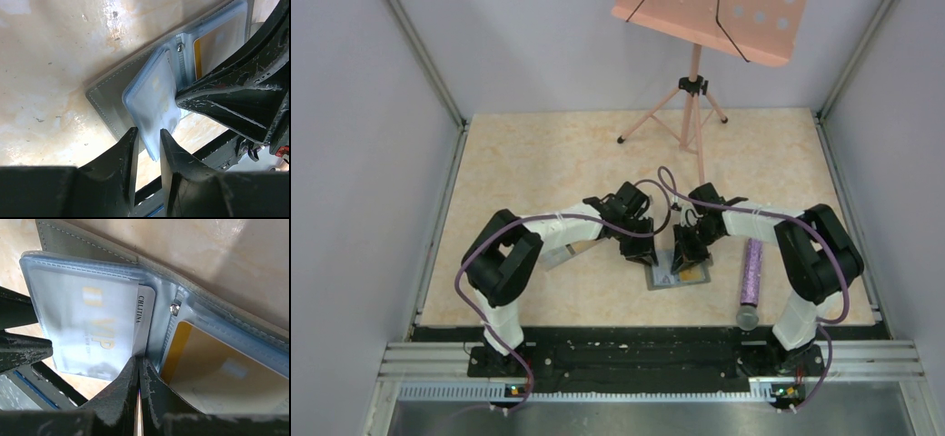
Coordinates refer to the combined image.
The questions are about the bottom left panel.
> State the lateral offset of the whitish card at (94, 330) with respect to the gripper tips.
Best guess: 2.3 centimeters left.
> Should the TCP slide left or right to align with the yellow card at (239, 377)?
I'm going with right.
